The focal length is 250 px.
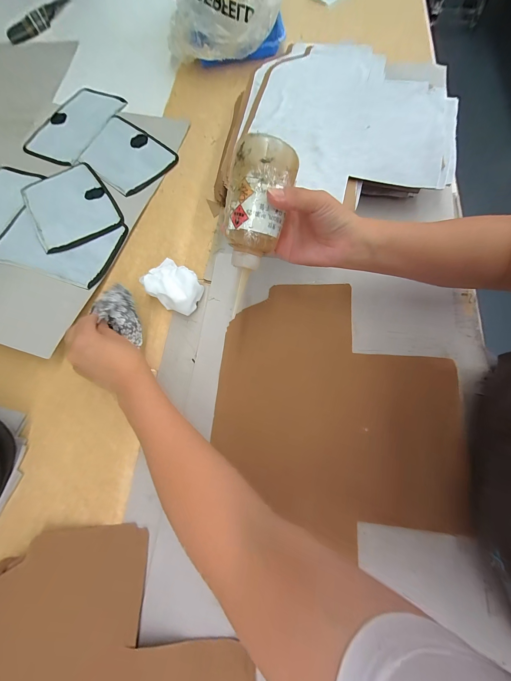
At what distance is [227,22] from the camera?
1.564 ft

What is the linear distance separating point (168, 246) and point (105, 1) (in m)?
0.84

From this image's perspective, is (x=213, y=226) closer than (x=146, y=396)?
No

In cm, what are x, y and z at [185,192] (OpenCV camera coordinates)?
(-13.5, -28.6, 47.8)

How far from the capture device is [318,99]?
42.2 cm

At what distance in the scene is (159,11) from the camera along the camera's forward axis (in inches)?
24.92

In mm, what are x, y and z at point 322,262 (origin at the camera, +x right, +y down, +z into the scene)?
(77, -89, 286)

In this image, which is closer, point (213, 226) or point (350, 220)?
point (350, 220)

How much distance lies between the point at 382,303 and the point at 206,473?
333 mm

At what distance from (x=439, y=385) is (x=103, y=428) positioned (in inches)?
18.77

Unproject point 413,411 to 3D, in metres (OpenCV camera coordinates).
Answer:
(0.222, 0.101, 0.350)

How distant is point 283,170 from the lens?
0.23 meters

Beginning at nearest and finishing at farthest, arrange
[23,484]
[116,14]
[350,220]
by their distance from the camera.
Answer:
[350,220] → [23,484] → [116,14]

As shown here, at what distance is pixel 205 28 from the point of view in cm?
49.5

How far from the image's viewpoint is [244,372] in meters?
0.38

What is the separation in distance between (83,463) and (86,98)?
0.78 m

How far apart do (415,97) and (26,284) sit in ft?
2.30

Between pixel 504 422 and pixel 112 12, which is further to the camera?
pixel 112 12

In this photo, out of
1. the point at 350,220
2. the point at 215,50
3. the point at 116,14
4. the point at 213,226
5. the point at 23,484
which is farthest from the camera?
the point at 116,14

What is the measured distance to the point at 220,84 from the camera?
0.55m

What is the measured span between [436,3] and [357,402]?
7.550 feet

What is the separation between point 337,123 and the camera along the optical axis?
15.96 inches

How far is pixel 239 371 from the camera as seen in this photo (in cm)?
37.9
